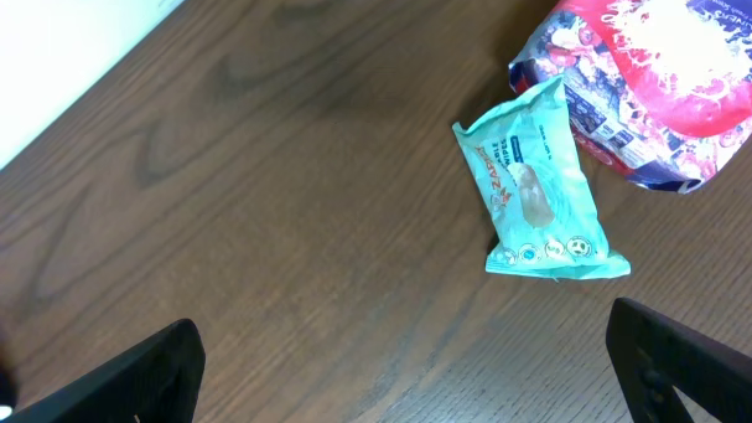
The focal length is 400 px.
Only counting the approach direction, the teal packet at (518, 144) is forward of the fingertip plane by 171 millimetres.
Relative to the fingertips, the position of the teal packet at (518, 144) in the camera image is higher.
